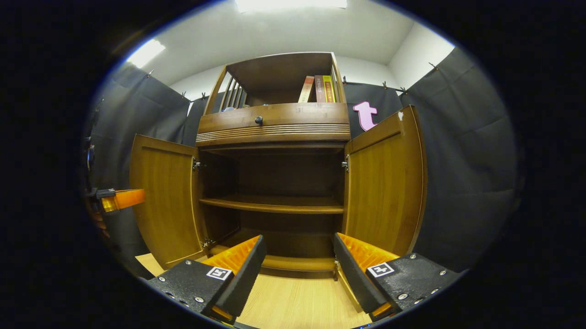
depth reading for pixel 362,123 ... 90.3 cm.
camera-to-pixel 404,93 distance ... 88.7 cm.
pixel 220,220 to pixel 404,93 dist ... 177.8 cm.
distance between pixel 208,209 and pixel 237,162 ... 37.5 cm.
